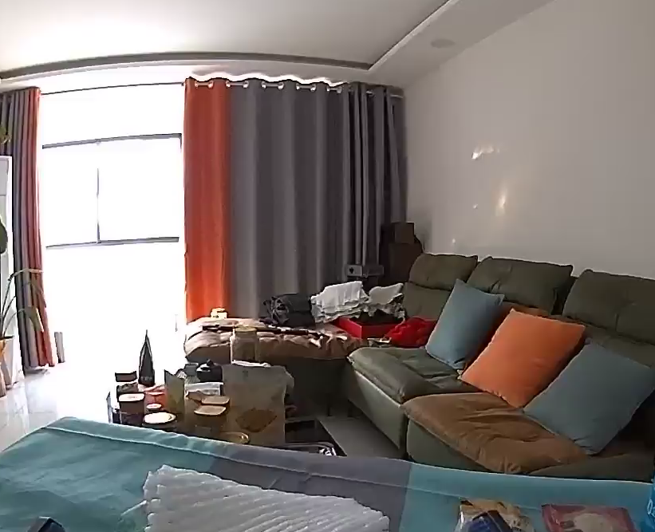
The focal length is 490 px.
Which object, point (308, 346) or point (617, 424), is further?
point (308, 346)

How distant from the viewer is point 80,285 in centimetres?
329.7

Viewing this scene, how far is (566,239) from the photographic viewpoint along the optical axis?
1.95 m

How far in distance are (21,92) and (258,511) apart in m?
3.70

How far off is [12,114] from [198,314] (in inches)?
80.44

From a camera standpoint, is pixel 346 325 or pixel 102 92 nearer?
pixel 346 325

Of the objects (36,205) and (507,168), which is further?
(36,205)

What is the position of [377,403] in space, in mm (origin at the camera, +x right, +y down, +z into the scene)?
(203, 534, 1866)

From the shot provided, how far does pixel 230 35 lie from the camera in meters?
2.80

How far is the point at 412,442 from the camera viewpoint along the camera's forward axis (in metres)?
1.56

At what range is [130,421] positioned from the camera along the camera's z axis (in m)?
1.04

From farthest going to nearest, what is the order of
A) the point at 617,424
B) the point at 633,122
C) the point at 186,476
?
the point at 633,122 → the point at 617,424 → the point at 186,476

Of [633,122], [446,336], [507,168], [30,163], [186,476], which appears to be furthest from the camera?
[30,163]

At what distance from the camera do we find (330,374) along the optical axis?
227.1cm

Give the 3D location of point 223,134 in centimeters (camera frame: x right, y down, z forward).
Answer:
(-68.7, -94.1, 329.8)

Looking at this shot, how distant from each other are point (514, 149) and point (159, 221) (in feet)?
7.93

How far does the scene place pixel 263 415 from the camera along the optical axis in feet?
3.46

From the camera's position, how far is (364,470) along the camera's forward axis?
0.35 meters

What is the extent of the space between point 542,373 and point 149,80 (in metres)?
3.10

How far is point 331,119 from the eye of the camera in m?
3.45

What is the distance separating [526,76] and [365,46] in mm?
1172

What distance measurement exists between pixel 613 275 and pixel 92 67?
3.15 meters

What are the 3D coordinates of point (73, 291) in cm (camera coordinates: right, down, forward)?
(-185.5, 11.9, 328.3)
